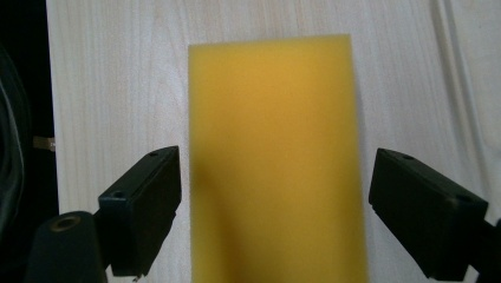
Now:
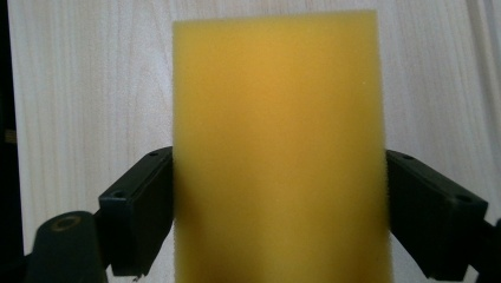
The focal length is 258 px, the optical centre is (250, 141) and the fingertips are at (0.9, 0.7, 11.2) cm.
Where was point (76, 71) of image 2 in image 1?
[104, 84]
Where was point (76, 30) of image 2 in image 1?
[104, 49]
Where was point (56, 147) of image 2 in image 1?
[87, 149]
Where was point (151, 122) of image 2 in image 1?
[167, 126]
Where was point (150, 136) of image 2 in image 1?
[167, 138]
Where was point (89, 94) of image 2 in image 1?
[115, 104]
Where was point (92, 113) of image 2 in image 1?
[118, 119]
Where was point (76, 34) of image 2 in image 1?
[104, 53]
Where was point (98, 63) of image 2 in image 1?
[123, 77]
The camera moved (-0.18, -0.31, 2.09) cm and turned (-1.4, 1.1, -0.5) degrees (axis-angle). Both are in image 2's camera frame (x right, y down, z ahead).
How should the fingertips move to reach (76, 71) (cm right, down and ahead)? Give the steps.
Same point in image 1: (104, 84)
Lens distortion: small
Corrected for the turn = (104, 84) rotated by (1.4, -1.1, 0.5) degrees = (97, 75)
Shift in x = 97 − 76 = 21 px
Pixels from centre = 97 − 250 = -153 px
Depth = (focal length × move right − pixels from centre × move ahead) / shift = (258 × (-0.18) − (-153) × 2.09) / 21 = (-46.44 − (-319.77)) / 21 = 273.33 / 21 = 13.0 cm
Right of the camera ≈ -8.9 cm
Down from the camera ≈ -3.6 cm
From the fingertips = (right, down, depth) − fingertips = (-8.9, -3.6, 13.0) − (0.9, 0.7, 11.2) = (-9.8, -4.3, 1.8) cm
Between the fingers? no
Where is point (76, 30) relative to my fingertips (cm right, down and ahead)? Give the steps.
Same point in image 1: (104, 49)
Lens distortion: small
Corrected for the turn = (104, 49) rotated by (1.4, -1.1, 0.5) degrees = (97, 39)
Shift in x = 97 − 76 = 21 px
Pixels from centre = 97 − 250 = -153 px
Depth = (focal length × move right − pixels from centre × move ahead) / shift = (258 × (-0.18) − (-153) × 2.09) / 21 = (-46.44 − (-319.77)) / 21 = 273.33 / 21 = 13.0 cm
Right of the camera ≈ -8.9 cm
Down from the camera ≈ -5.7 cm
From the fingertips = (right, down, depth) − fingertips = (-8.9, -5.7, 13.0) − (0.9, 0.7, 11.2) = (-9.8, -6.4, 1.8) cm
Between the fingers? no
